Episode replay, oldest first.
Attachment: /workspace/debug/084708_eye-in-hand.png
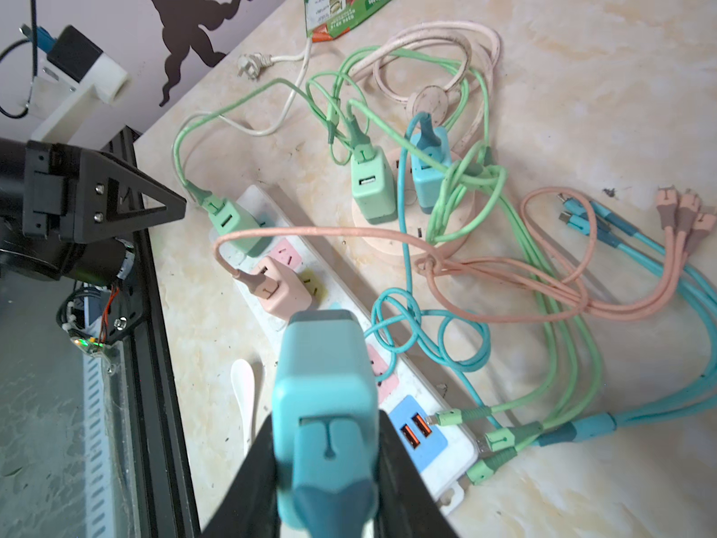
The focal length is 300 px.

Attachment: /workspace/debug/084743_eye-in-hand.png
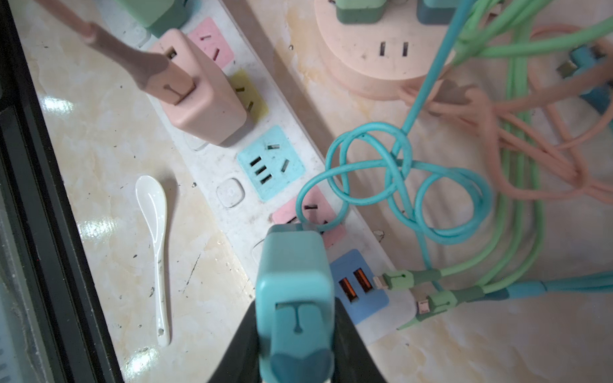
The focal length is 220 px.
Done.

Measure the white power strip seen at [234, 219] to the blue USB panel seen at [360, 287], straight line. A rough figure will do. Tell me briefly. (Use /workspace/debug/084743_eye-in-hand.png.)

Roughly 3 in.

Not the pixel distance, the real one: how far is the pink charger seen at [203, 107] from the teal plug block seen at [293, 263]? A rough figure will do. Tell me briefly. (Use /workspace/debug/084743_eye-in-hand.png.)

Around 3 in, point to point.

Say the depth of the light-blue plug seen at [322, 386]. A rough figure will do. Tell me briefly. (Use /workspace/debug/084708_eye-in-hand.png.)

3 in.

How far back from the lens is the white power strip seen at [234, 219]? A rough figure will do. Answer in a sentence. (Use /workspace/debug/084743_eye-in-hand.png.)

The camera is 6 in from the white power strip seen at [234, 219].

